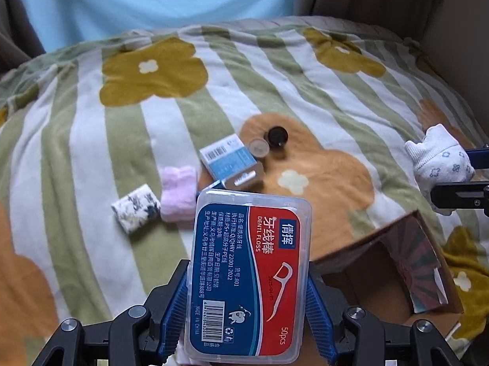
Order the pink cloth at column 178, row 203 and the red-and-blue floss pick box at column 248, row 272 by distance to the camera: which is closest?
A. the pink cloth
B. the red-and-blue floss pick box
B
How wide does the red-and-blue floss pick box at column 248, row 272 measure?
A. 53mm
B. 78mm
A
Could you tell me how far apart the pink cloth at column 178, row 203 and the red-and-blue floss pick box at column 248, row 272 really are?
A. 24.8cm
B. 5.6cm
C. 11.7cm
A
